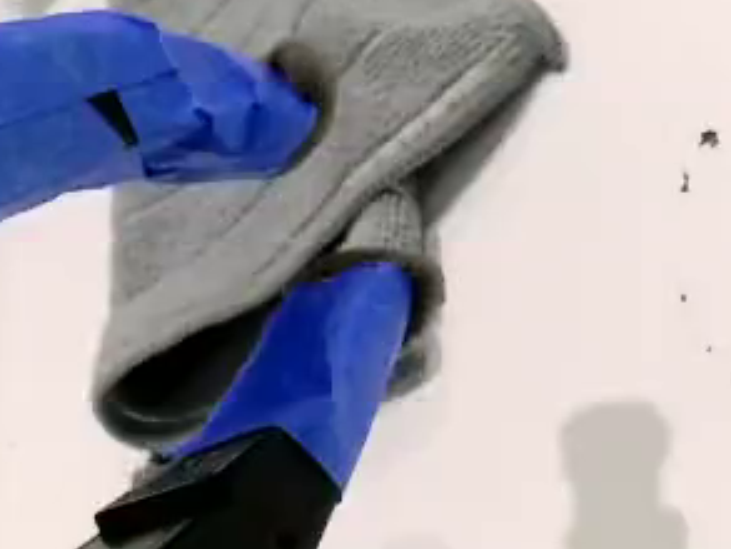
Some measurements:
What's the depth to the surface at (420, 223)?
From the viewpoint of this photo, the surface at (420, 223) is 235 mm away.
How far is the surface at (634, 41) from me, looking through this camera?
From the look of it, the surface at (634, 41) is 210 mm from the camera.
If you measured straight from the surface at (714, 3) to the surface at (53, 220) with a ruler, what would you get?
Measured point to point, the surface at (714, 3) and the surface at (53, 220) are 225 mm apart.
